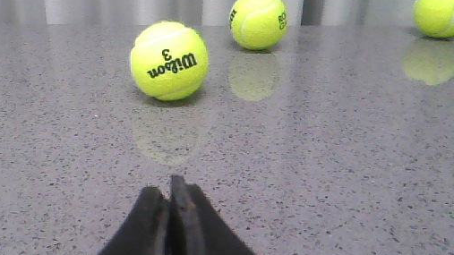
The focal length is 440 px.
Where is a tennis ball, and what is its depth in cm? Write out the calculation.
Position in the image: (168, 56)
Edges: (169, 21), (169, 100)
Size in pixels = 100 - 21 = 79 px
Actual size: about 6.7 cm
Depth = focal length * actual size / size in pixels = 440 * 6.7 / 79 = 37.3 cm
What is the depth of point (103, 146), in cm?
31.8
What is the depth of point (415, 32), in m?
0.583
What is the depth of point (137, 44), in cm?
37.7
